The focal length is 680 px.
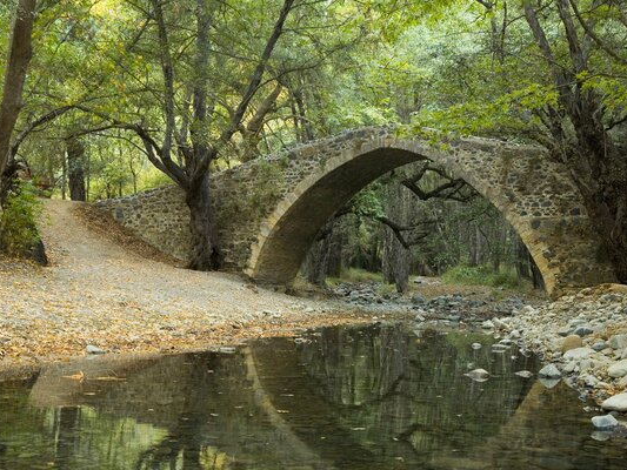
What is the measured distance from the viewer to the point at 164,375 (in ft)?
18.7

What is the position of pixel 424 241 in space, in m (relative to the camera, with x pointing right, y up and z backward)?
(4.46, -0.26, -27.50)

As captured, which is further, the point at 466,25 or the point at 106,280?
the point at 466,25

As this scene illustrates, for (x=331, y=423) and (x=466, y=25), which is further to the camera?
(x=466, y=25)

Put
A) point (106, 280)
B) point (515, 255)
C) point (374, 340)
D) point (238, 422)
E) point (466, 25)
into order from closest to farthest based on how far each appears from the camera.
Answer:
point (238, 422) → point (374, 340) → point (106, 280) → point (466, 25) → point (515, 255)

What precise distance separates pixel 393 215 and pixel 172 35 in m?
8.67

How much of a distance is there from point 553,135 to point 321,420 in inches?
364

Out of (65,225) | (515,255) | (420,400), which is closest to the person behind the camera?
(420,400)

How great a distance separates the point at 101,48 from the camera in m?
11.1

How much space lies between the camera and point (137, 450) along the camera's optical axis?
137 inches

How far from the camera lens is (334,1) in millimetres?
13589

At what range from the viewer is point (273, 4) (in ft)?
49.0

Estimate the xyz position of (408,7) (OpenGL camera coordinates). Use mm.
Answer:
(1259, 3008, -9016)

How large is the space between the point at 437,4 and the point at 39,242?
7.53m

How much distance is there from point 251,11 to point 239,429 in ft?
35.7

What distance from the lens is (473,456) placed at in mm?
3646

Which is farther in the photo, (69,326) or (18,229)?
(18,229)

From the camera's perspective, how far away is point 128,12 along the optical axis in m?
14.9

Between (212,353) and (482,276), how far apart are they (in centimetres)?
1855

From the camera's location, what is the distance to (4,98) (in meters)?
9.15

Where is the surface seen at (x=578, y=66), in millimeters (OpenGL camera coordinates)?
(3938, 2512, -10165)

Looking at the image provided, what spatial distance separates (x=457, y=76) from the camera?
45.0 feet

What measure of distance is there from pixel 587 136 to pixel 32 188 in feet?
30.1
